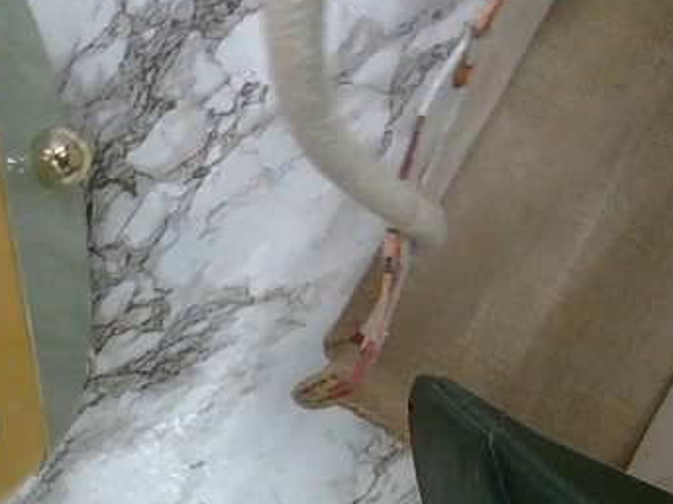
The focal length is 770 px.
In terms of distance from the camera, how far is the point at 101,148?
0.339m

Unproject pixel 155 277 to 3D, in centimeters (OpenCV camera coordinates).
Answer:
(-8.0, 1.1, 33.6)

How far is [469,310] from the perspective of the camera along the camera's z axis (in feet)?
1.067

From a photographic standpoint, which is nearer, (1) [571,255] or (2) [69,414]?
(2) [69,414]

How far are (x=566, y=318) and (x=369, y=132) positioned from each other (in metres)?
0.111

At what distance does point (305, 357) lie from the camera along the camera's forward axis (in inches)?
13.12

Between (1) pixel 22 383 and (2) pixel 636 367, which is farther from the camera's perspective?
(2) pixel 636 367

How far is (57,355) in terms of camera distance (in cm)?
25.8

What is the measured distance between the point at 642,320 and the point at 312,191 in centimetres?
14.3

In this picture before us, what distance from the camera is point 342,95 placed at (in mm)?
337

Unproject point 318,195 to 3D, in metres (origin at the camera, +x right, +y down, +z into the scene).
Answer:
(-0.008, -0.024, 0.336)

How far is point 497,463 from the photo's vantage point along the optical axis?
0.105m

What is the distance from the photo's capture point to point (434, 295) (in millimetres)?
326

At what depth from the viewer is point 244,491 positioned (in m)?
0.331

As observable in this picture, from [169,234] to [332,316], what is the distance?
0.080 m

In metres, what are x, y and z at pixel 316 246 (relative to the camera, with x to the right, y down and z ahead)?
(-0.009, -0.002, 0.335)

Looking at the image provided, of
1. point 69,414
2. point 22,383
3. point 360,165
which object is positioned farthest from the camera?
point 69,414

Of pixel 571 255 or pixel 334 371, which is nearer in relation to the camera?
pixel 334 371

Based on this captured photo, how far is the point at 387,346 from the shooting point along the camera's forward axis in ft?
1.071

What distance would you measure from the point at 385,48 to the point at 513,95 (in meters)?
0.056

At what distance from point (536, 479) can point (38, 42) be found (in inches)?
10.82

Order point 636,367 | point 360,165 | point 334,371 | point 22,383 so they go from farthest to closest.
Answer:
point 636,367 → point 22,383 → point 334,371 → point 360,165
